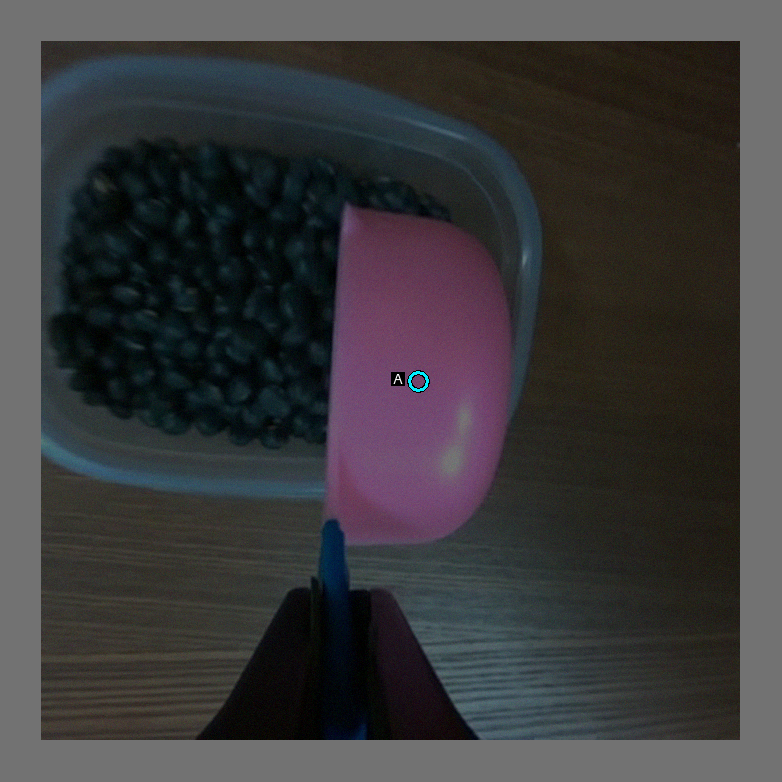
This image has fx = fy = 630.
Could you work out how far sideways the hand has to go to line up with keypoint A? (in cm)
Right: 1.3 cm
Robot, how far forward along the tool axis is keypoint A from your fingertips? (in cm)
2.9 cm
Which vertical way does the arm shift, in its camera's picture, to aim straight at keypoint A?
Up
